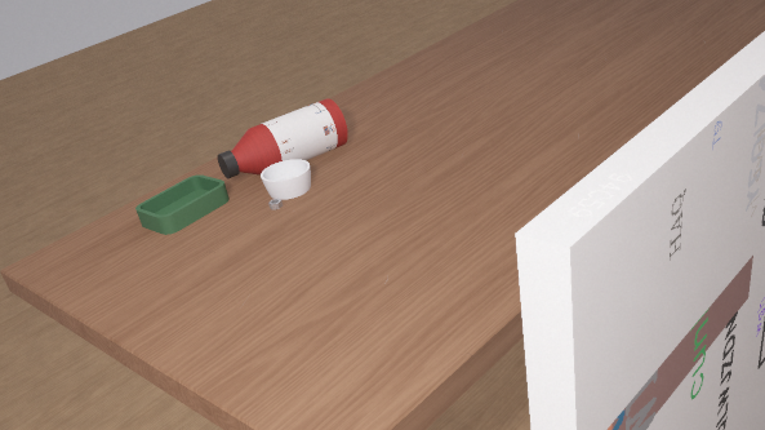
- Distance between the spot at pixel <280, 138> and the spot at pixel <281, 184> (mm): 75 mm
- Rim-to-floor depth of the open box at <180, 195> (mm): 16 mm
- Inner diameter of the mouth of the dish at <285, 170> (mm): 51 mm
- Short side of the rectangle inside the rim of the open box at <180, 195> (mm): 53 mm
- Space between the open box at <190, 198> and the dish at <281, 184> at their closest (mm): 44 mm
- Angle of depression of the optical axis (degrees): 27°
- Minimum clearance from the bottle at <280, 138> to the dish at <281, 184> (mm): 7 mm
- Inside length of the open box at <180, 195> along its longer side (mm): 83 mm
